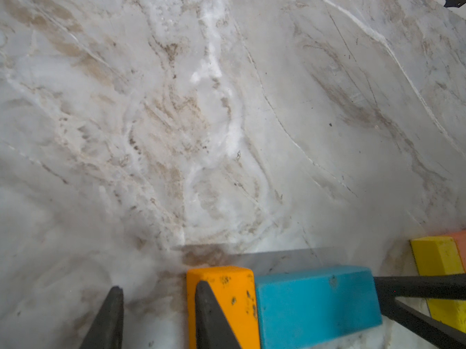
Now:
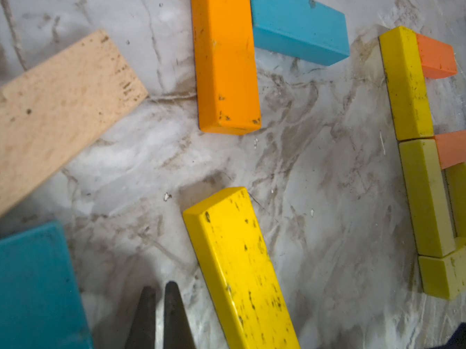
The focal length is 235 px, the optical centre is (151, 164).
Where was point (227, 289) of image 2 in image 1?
out of view
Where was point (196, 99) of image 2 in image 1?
out of view
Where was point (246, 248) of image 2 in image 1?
out of view
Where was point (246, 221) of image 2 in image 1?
out of view
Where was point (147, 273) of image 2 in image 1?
out of view
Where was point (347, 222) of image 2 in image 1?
out of view
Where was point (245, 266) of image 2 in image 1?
out of view
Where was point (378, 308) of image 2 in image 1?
out of view
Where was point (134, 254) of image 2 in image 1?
out of view
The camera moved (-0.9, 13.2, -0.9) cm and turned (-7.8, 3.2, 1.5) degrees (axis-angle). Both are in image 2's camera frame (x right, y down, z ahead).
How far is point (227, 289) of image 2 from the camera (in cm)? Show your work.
In image 1: out of view, so can't triangulate
Depth ≈ 9.9 cm
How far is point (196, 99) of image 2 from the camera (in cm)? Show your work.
In image 1: out of view, so can't triangulate
Depth ≈ 12.0 cm
